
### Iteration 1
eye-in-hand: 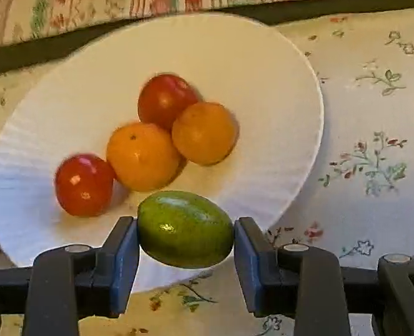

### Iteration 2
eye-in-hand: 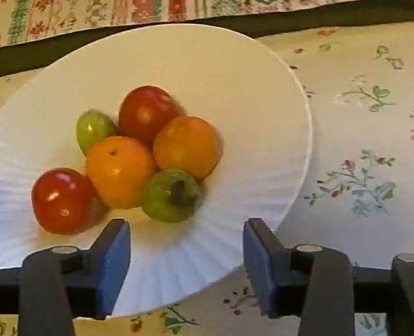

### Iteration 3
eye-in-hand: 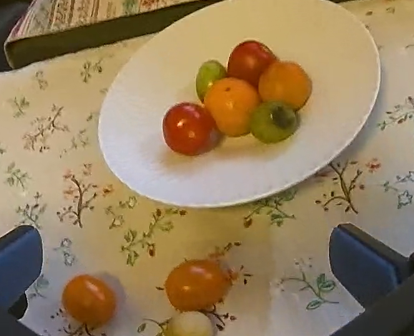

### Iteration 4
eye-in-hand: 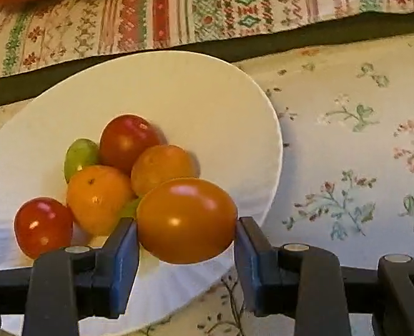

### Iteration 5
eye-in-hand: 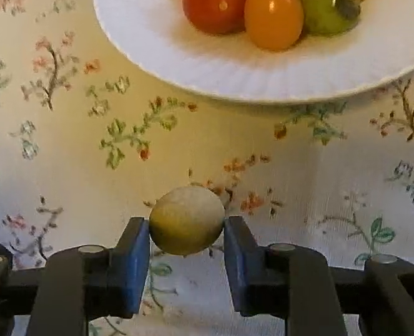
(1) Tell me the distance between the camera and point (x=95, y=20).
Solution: 28.9 cm
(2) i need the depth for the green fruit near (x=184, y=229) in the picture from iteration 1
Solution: 13.7 cm
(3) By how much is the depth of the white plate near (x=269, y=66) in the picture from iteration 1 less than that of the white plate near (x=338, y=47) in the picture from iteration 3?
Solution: 4.6 cm
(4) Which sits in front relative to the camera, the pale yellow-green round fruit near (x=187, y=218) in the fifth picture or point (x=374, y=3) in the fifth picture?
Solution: the pale yellow-green round fruit near (x=187, y=218) in the fifth picture
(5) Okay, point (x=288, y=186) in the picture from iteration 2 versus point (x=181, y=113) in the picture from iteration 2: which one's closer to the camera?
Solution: point (x=288, y=186) in the picture from iteration 2
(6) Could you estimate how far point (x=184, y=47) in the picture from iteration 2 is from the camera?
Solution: 30.4 cm
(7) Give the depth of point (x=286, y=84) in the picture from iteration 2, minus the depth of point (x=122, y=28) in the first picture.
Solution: -11.0 cm
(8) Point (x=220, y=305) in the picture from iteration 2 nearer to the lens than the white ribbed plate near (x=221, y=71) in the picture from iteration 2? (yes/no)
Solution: yes
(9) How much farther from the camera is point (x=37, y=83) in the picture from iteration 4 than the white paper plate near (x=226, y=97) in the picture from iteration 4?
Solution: 10.8 cm
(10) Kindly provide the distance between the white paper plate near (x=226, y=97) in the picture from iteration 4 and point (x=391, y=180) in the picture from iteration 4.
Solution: 11.0 cm
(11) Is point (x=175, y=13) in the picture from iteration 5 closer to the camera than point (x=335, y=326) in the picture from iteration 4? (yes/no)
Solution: no
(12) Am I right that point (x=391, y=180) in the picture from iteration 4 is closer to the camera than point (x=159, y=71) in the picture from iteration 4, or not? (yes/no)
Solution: yes
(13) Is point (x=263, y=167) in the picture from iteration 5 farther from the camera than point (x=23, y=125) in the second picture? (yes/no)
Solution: no
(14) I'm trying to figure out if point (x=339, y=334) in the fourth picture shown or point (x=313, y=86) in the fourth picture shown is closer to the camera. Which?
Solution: point (x=339, y=334) in the fourth picture shown
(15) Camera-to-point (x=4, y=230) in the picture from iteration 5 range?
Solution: 22.3 cm
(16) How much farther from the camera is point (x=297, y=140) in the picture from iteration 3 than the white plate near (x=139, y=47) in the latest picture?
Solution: 8.6 cm
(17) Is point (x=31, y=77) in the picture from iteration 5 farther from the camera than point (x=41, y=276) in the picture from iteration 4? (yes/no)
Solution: yes
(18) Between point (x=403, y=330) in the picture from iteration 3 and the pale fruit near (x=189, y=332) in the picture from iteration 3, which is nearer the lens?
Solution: point (x=403, y=330) in the picture from iteration 3
